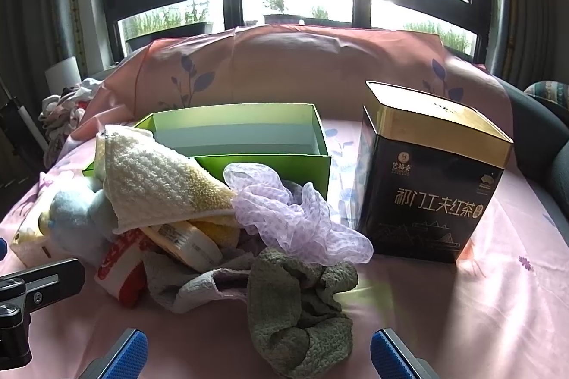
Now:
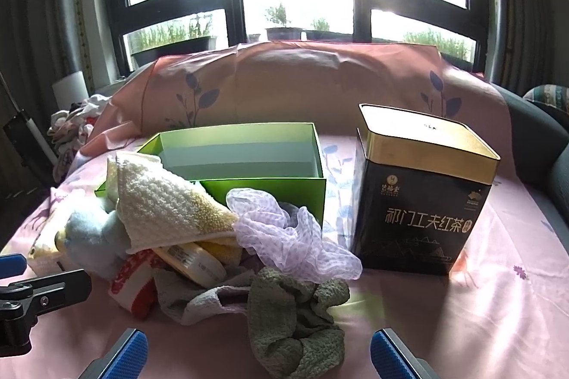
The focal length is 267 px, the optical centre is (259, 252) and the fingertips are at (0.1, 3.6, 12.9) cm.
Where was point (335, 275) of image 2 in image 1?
[344, 258]
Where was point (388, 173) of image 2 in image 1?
[399, 151]
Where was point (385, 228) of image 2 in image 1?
[394, 211]
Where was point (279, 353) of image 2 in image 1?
[283, 344]
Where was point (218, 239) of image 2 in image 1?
[214, 218]
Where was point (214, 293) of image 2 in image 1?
[210, 276]
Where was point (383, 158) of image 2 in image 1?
[394, 133]
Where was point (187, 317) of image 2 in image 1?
[179, 305]
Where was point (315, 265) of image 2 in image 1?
[324, 245]
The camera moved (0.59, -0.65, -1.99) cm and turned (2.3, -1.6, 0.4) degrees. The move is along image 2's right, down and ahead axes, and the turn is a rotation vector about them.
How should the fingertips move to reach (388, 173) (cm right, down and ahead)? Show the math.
Match in image 1: (399, 151)
Lens distortion: too large to triangulate
Estimated depth ≈ 18.3 cm
Right of the camera ≈ 9.9 cm
Down from the camera ≈ -6.1 cm
From the fingertips = (right, down, depth) − fingertips = (9.9, -6.1, 18.3) − (0.1, 3.6, 12.9) = (9.8, -9.7, 5.4) cm
If I closed now, would that point be between the fingertips? no
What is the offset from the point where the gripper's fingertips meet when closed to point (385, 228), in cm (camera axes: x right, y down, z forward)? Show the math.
Match in image 1: (394, 211)
Lens distortion: too large to triangulate
Estimated depth ≈ 22.0 cm
Right of the camera ≈ 11.3 cm
Down from the camera ≈ -2.2 cm
From the fingertips = (right, down, depth) − fingertips = (11.3, -2.2, 22.0) − (0.1, 3.6, 12.9) = (11.2, -5.8, 9.1) cm
If I closed now, would that point be between the fingertips? no
